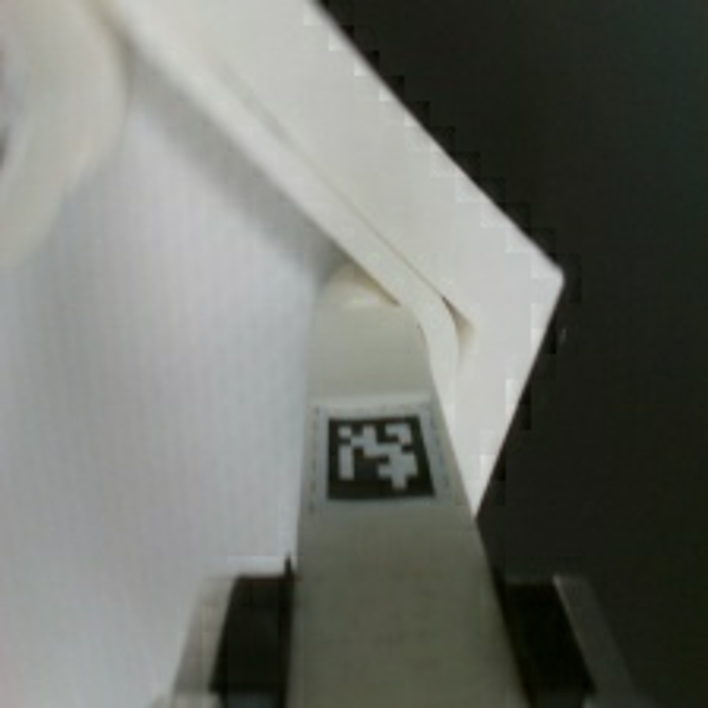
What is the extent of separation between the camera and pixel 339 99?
14.0 centimetres

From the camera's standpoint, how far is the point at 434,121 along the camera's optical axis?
0.170 m

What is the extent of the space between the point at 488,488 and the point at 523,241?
6.7 centimetres

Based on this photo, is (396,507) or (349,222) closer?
(396,507)

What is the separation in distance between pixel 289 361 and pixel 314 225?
0.097ft

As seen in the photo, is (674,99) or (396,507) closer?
(396,507)

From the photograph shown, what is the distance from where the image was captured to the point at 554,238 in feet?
0.591

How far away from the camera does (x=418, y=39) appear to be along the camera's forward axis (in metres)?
0.165

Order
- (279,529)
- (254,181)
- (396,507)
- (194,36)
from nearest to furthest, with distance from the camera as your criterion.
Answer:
1. (396,507)
2. (194,36)
3. (254,181)
4. (279,529)

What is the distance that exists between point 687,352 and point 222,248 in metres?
0.175

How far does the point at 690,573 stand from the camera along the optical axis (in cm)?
20.9

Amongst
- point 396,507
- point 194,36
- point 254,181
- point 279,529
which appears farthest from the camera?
point 279,529

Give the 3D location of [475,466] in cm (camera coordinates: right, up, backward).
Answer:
(3.8, -2.1, -16.2)

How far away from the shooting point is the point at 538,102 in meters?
0.171

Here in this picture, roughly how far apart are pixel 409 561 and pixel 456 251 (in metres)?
0.079

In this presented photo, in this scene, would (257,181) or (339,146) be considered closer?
(339,146)

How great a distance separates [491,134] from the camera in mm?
172

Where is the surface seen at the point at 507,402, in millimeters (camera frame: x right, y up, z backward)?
(47, -10, -158)

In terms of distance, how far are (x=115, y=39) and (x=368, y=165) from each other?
0.075 metres

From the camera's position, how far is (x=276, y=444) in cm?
18.6

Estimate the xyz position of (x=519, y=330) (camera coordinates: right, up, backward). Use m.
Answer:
(0.050, 0.003, -0.155)

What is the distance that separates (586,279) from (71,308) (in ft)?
0.599

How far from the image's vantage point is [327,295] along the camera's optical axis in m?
0.155
